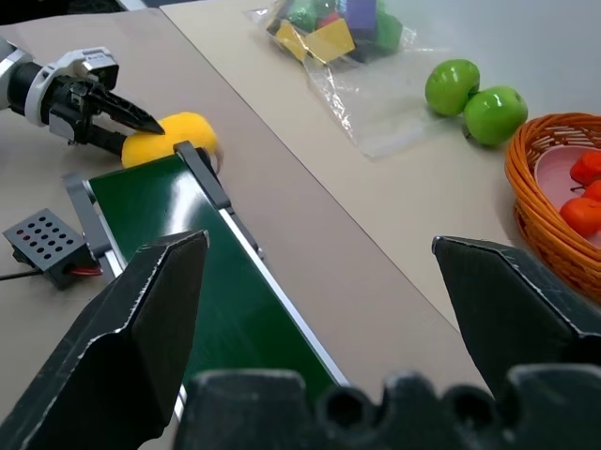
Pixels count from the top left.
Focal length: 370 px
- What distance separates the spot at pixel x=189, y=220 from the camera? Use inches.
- approx. 11.1 in
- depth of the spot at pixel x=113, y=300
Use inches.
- approx. 2.5 in
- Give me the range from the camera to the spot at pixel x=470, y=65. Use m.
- approx. 0.492 m
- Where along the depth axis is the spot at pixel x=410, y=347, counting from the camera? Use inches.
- approx. 11.9 in
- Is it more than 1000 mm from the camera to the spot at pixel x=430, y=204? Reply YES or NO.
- NO
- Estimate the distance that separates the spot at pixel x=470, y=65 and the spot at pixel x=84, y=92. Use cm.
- approx. 45.9 cm
